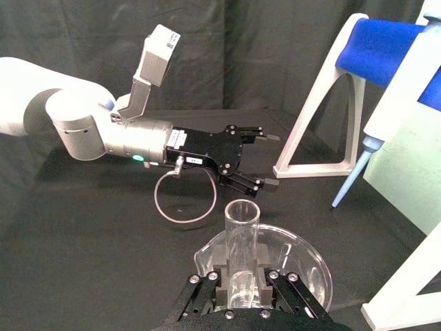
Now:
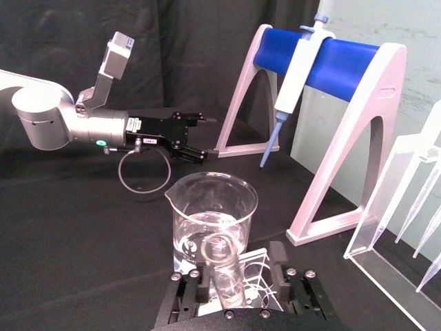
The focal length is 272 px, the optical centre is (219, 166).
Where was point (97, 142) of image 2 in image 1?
[134, 157]
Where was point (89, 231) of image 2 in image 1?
[113, 262]
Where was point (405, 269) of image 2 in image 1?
out of view
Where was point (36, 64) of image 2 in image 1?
[97, 59]
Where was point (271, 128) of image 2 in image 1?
[350, 148]
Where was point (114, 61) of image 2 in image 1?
[150, 63]
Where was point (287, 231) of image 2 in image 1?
[364, 306]
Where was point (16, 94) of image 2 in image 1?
[50, 99]
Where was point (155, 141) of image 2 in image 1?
[200, 161]
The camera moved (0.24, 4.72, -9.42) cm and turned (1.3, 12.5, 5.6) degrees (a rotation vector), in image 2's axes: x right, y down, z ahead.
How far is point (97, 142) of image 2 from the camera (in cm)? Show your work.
Same point in image 1: (134, 157)
Lens distortion: small
Corrected for the turn = (134, 157) rotated by (-1.3, -12.5, -5.6) degrees = (63, 175)
Parallax in x = 63 − 97 = -34 px
Pixels from centre = 63 − 219 = -156 px
Depth = (focal length × move right − pixels from centre × move ahead) ÷ parallax = (272 × 0.24 − (-156) × (-9.42)) ÷ (-34) = (65.28 − 1469.52) ÷ (-34) = -1404.24 ÷ (-34) = 41.3 cm
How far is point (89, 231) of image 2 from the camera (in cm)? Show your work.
Same point in image 1: (113, 262)
Lens distortion: small
Corrected for the turn = (113, 262) rotated by (-1.3, -12.5, -5.6) degrees = (48, 295)
Parallax in y = 295 − 231 = 64 px
Pixels from centre = 295 − 166 = 129 px
Depth = (focal length × move down − pixels from centre × move ahead) ÷ parallax = (272 × 4.72 − 129 × (-9.42)) ÷ 64 = (1283.84 − (-1215.18)) ÷ 64 = 2499.02 ÷ 64 = 39.0 cm
